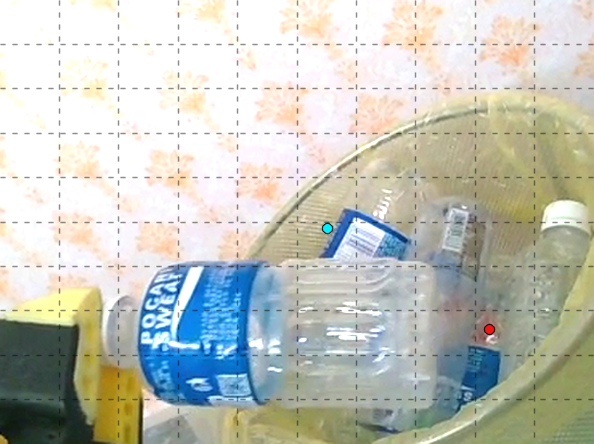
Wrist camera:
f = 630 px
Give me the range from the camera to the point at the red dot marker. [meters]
0.398
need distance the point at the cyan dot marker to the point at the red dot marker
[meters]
0.142
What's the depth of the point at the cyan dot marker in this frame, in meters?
0.476
